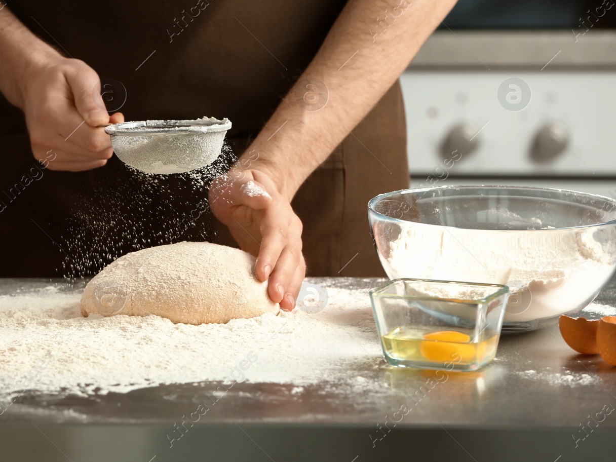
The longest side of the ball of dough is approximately 175 mm.
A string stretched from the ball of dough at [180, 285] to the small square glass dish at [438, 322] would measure 267 mm.
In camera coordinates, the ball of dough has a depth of 1129 mm.
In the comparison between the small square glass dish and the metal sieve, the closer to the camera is the small square glass dish.
